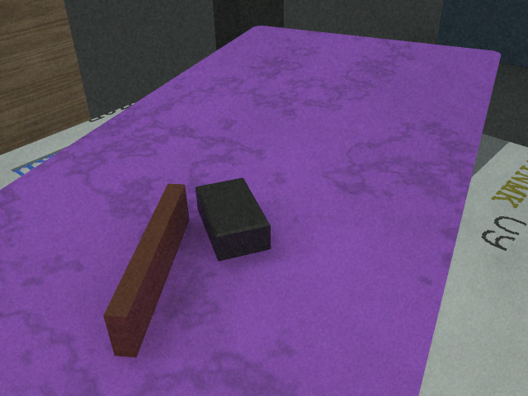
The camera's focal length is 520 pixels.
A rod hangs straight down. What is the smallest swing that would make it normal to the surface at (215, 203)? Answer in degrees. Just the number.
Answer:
0
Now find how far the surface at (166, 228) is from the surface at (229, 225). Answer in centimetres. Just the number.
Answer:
3.0
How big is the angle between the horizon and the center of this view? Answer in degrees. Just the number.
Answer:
34
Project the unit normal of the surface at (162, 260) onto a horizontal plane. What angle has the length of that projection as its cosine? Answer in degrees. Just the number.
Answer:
0
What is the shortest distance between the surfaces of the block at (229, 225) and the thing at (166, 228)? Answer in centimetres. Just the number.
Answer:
0.6
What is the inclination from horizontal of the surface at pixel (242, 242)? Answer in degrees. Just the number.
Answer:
90
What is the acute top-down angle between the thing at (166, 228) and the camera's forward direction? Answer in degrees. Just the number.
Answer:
7
